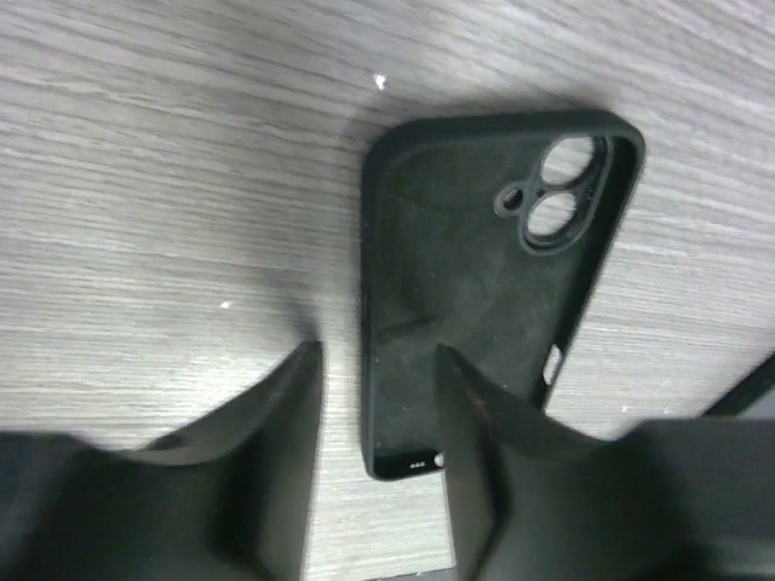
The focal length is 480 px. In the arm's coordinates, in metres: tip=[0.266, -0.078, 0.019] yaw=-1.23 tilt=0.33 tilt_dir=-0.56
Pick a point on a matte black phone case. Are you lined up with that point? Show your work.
Matte black phone case: pixel (455, 272)
Going straight down, the gripper lands at: (375, 344)
Offset right in the picture: about 0.025 m
Offset up in the picture: about 0.023 m
Picture right, in the arm's axes = (cos(yaw), sin(yaw)) = (cos(-1.23), sin(-1.23)) = (0.334, -0.942)
Picture up, in the arm's axes = (-sin(yaw), cos(yaw)) = (0.942, 0.334)
Move = offset right * picture right + offset up * picture up = 0.025 * (0.334, -0.942) + 0.023 * (0.942, 0.334) = (0.030, -0.016) m
Target = tip + move = (0.266, -0.078) + (0.030, -0.016) = (0.296, -0.094) m
Distance to move = sqrt(0.030^2 + (-0.016)^2) = 0.034 m
Lined up (within 0.02 m)? 0.034 >= 0.02, so no
